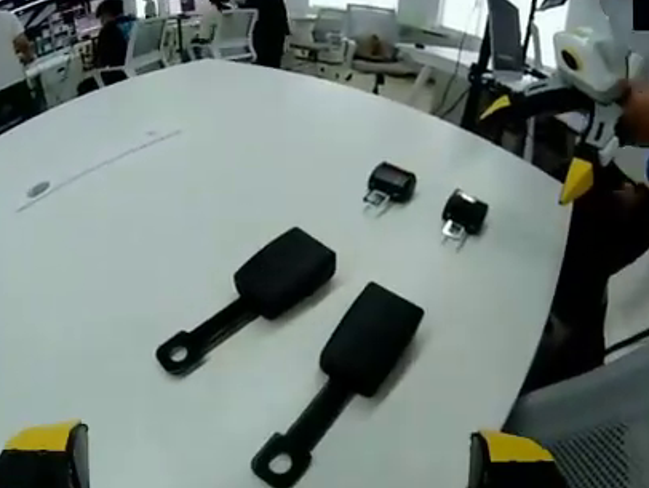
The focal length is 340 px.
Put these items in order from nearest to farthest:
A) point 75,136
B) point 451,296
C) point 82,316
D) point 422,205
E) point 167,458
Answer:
point 167,458 < point 82,316 < point 451,296 < point 422,205 < point 75,136

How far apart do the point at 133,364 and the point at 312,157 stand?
1.070ft

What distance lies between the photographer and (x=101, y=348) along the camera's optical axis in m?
0.20

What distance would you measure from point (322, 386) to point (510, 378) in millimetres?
154

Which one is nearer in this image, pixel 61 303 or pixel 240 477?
pixel 240 477

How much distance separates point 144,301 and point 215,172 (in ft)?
0.65

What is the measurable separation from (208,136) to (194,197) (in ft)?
0.52

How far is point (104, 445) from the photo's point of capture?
0.15 meters

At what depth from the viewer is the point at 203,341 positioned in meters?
0.22

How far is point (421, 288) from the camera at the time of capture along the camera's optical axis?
286 millimetres

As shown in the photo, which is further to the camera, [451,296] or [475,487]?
[451,296]

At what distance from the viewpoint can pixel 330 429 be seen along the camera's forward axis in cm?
18.8

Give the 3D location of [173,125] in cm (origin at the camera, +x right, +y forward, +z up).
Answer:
(-23.7, 48.5, 19.6)

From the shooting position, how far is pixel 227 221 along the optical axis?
1.046 ft

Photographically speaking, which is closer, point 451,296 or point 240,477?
point 240,477

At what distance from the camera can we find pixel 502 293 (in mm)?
295

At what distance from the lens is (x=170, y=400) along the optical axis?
0.601 feet

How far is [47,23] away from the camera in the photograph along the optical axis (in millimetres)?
2012

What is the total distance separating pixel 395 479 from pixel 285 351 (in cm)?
11.6

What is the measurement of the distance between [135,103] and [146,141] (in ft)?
0.73

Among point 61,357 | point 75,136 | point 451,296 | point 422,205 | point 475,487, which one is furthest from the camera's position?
point 75,136

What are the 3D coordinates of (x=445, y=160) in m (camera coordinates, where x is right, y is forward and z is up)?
(0.186, 0.484, 0.127)

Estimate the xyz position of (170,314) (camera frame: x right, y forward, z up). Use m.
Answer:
(-0.115, 0.232, -0.053)
